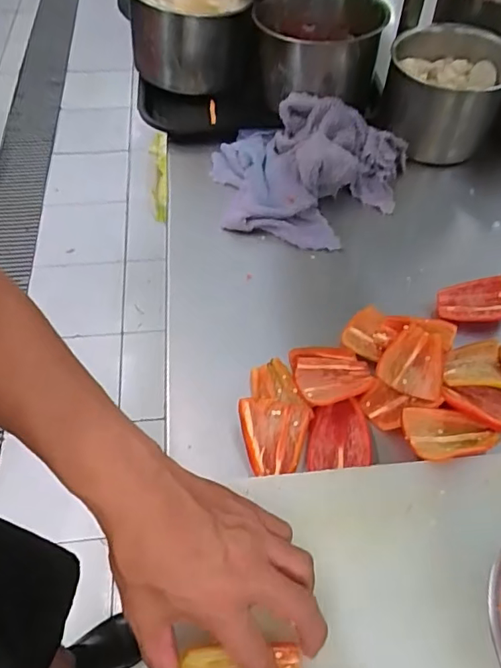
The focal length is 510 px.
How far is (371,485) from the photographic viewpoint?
1.313 ft

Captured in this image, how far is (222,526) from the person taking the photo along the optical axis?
311 millimetres

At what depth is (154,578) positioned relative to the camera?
292mm

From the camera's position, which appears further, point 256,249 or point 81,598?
point 81,598

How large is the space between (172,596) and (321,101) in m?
0.59

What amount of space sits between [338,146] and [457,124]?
14.0 cm

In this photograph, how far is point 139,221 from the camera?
5.929ft

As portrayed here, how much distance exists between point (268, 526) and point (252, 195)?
0.41 m

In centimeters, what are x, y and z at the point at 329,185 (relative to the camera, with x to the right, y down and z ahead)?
(9.3, -17.5, 60.9)

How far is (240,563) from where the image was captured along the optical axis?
0.30m

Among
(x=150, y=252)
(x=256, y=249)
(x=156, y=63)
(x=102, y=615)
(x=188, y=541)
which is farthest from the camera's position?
(x=150, y=252)

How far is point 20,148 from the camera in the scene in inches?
88.80

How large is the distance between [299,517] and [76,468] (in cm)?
17.9

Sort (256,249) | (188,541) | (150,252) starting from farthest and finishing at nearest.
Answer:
(150,252) > (256,249) > (188,541)

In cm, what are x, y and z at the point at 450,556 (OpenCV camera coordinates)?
(14.6, 16.3, 36.5)

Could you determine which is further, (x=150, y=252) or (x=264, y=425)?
(x=150, y=252)

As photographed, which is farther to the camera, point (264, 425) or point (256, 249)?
point (256, 249)

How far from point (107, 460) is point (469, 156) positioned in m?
0.60

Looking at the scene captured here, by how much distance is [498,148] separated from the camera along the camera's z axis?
0.68 m

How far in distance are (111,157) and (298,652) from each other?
205.4cm

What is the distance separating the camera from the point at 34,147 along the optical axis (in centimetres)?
227.0

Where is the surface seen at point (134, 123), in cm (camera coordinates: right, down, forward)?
(-48.7, -88.2, 219.7)

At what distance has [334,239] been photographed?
0.59 metres
